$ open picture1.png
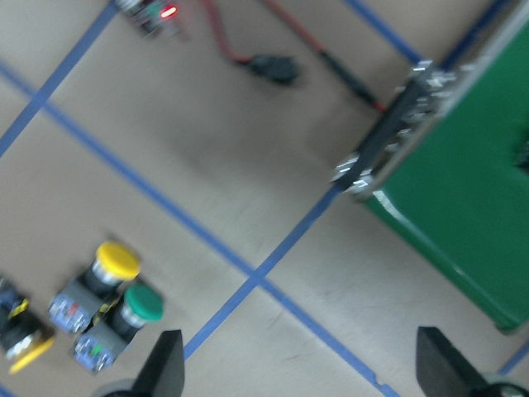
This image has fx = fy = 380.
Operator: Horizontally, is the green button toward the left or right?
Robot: left
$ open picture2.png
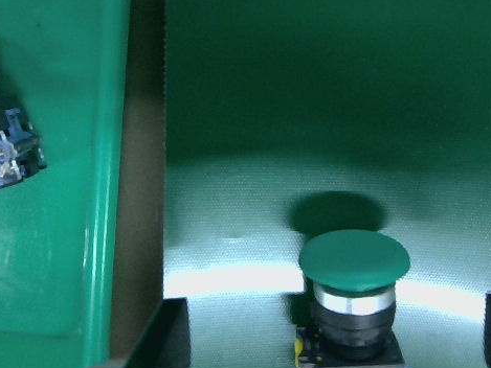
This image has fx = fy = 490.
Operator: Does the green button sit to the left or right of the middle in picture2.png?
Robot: right
